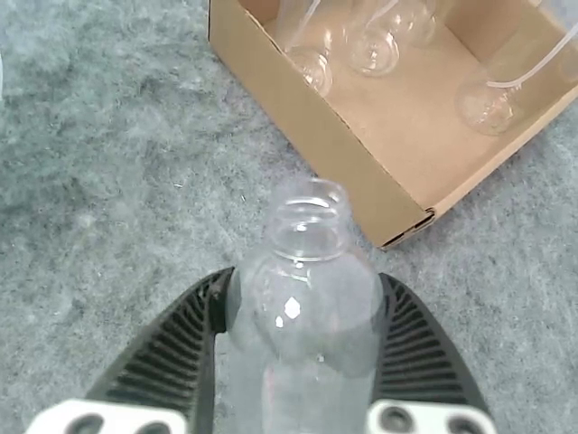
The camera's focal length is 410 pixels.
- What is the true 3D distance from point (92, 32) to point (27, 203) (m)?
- 0.102 m
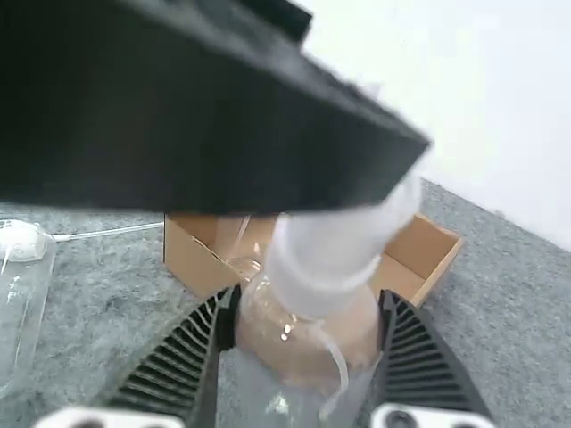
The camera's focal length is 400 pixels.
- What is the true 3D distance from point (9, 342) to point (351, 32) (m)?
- 0.416 m
